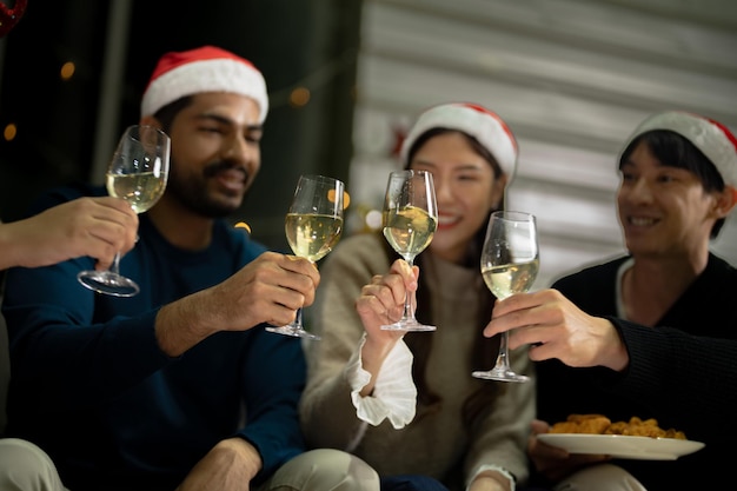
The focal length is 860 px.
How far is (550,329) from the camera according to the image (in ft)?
4.99

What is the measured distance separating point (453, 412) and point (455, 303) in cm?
28

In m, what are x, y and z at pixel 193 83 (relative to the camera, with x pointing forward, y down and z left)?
(2.24, -0.42, 0.45)

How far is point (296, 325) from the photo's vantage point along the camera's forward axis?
1549 millimetres

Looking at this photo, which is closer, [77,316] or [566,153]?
[77,316]

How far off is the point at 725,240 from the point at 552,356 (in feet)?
10.8

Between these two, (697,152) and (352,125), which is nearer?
(697,152)

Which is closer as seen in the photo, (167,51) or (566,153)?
(167,51)

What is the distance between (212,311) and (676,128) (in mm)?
1355

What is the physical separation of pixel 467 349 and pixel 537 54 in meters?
2.65

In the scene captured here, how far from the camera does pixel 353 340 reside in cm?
199

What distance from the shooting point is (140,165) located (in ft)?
5.23

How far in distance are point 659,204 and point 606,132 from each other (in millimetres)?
2320

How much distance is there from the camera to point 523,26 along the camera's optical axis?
172 inches

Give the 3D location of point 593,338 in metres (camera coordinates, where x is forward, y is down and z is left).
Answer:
(1.60, 0.17, -0.42)

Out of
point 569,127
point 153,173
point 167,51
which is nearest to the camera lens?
point 153,173

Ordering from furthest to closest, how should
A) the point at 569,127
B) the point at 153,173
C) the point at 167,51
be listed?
the point at 569,127 → the point at 167,51 → the point at 153,173

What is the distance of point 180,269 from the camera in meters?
2.04

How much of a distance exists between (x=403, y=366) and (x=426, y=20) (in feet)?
9.04

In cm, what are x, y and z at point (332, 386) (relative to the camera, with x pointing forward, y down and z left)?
(177, 29, 7)

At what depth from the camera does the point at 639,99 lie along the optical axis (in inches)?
176

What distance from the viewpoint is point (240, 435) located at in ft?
5.78

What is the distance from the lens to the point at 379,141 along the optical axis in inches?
157
